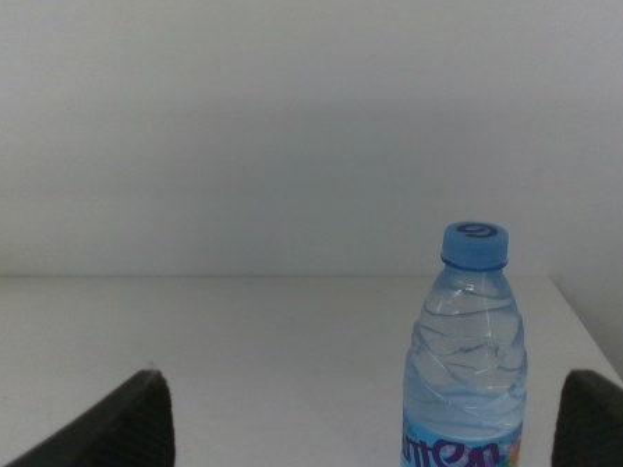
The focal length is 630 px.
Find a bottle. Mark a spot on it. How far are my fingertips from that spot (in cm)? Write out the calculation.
Where the fingertips would meet: pixel (361, 422), depth ≈ 11.9 cm
Bottle: pixel (466, 356), depth ≈ 30.6 cm
Forward = object depth - fingertip depth = 30.6 - 11.9 = 18.7 cm
Right of the fingertips ≈ 6.2 cm
Down from the fingertips ≈ 1.8 cm
Total distance = √(forward² + right² + down²) = √(18.7² + 6.2² + 1.8²) = 19.8 cm
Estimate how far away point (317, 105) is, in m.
0.581
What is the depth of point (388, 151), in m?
0.597
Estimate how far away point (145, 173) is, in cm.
61.4
